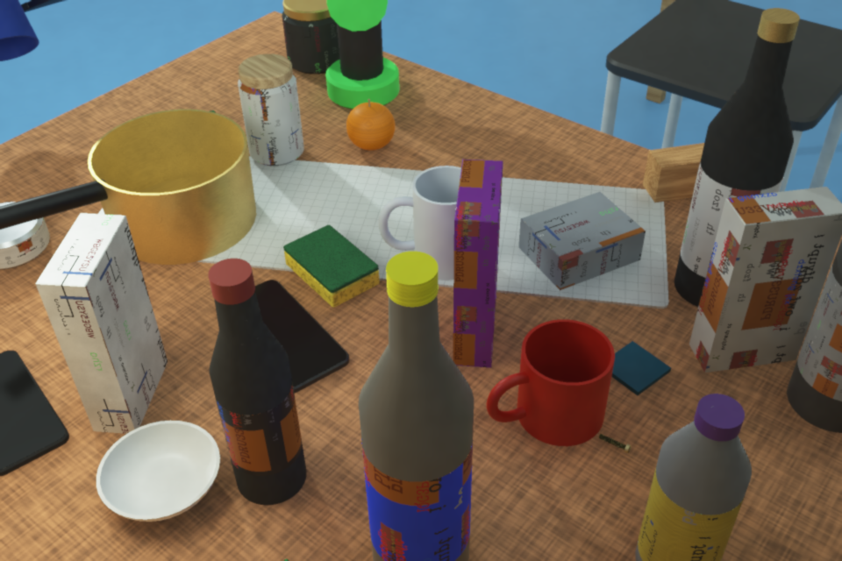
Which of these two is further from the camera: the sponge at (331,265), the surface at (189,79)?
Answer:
The surface at (189,79).
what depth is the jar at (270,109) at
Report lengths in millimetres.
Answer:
1074 millimetres.
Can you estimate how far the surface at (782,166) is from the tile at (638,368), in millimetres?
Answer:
226 millimetres.
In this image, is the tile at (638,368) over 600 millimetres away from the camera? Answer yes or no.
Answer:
Yes.
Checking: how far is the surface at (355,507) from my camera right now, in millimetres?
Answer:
757 millimetres.
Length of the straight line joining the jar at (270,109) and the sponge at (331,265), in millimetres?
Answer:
241 millimetres.
